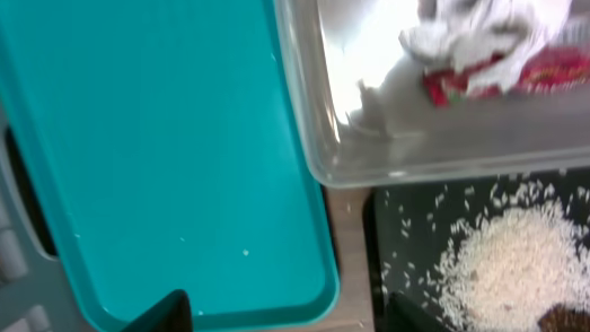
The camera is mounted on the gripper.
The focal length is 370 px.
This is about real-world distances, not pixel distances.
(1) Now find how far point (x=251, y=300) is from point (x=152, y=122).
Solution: approx 20.8 cm
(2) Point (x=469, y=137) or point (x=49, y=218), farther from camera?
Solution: Point (x=49, y=218), it's more distant.
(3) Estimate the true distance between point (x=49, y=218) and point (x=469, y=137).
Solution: Somewhere around 42.9 cm.
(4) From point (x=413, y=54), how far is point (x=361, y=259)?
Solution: 18.7 cm
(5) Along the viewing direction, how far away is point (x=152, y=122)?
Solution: 35.8 cm or so.
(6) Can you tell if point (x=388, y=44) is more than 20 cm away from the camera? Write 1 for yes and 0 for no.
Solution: 1
